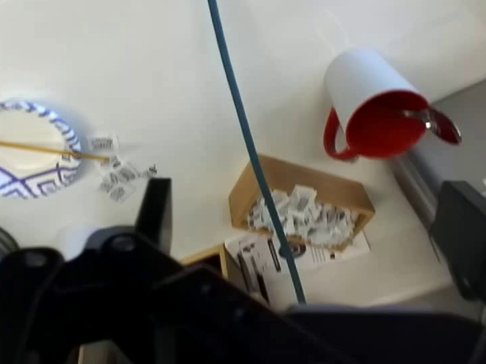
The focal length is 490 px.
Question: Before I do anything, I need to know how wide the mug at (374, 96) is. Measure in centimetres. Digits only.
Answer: 9.9

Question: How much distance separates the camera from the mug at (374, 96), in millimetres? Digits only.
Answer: 509

